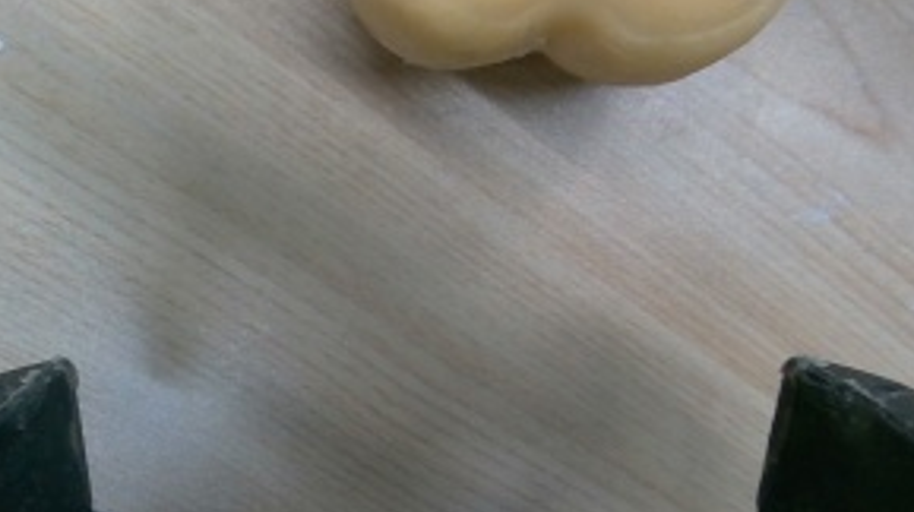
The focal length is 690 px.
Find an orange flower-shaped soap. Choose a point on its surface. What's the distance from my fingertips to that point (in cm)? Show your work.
Where the fingertips would meet: at (439, 399), depth ≈ 11.2 cm
Orange flower-shaped soap: at (624, 33), depth ≈ 7.6 cm
Forward = object depth - fingertip depth = 7.6 - 11.2 = -3.6 cm
Right of the fingertips ≈ 1.8 cm
Down from the fingertips ≈ -4.3 cm
Total distance = sqrt(forward^2 + right^2 + down^2) = sqrt((-3.6)^2 + 1.8^2 + (-4.3)^2) = 5.9 cm
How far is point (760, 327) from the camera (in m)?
0.12
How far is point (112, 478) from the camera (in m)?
0.12
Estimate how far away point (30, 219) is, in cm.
10.6
